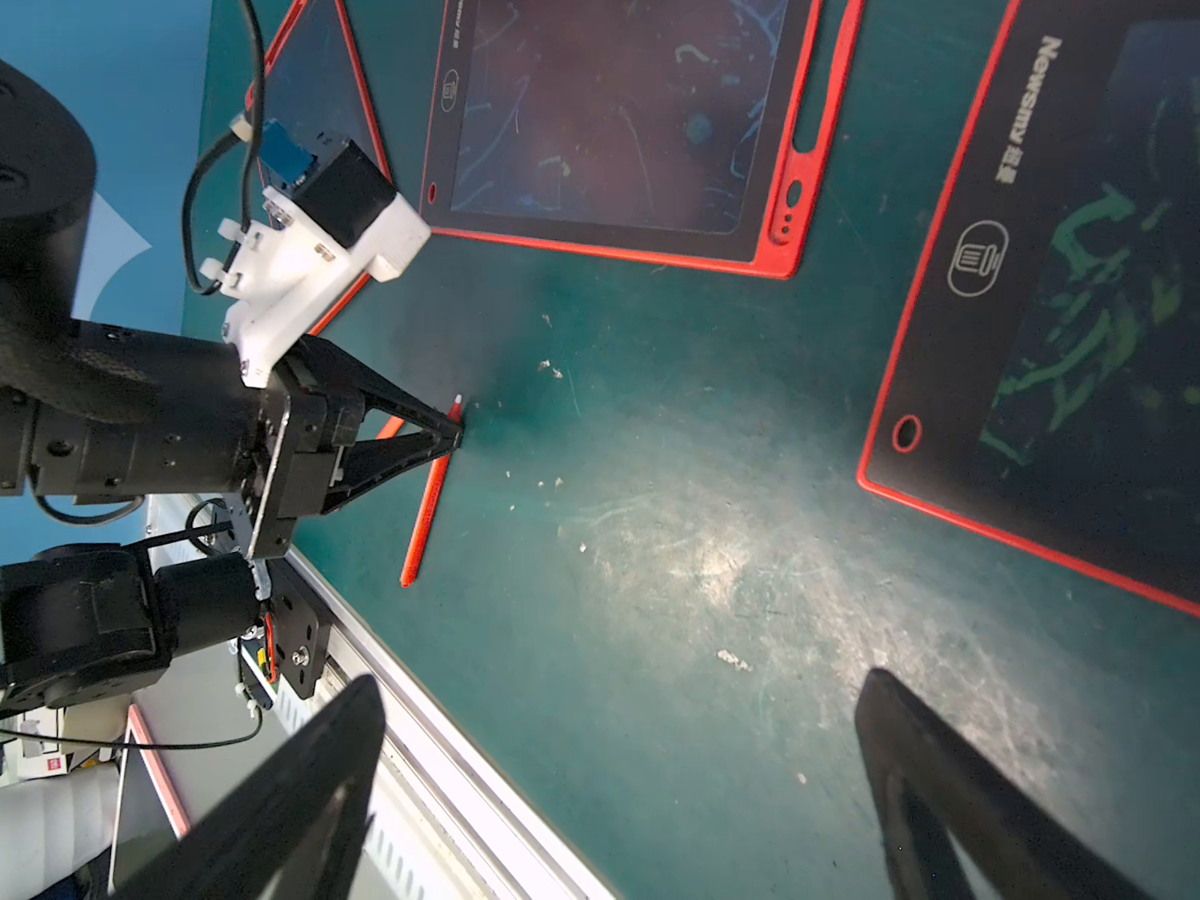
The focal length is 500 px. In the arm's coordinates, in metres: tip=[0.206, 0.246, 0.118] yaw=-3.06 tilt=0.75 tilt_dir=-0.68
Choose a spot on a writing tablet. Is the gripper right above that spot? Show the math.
Writing tablet: pixel (613, 118)
Going straight down, the gripper lands at: (790, 581)
Offset right in the image ≈ -0.074 m
Offset up in the image ≈ 0.182 m
Image right, in the arm's axes = (cos(yaw), sin(yaw)) = (cos(-3.06), sin(-3.06)) = (-0.997, -0.082)
Image up, in the arm's axes = (-sin(yaw), cos(yaw)) = (0.082, -0.997)
Move = offset right × image right + offset up × image up = -0.074 × (-0.997, -0.082) + 0.182 × (0.082, -0.997) = (0.089, -0.175) m
New position = tip + move = (0.206, 0.246) + (0.089, -0.175) = (0.295, 0.071) m
Length of the move = √(0.089² + (-0.175)²) = 0.196 m
Lined up (within 0.02 m)? 0.196 ≥ 0.02, so no
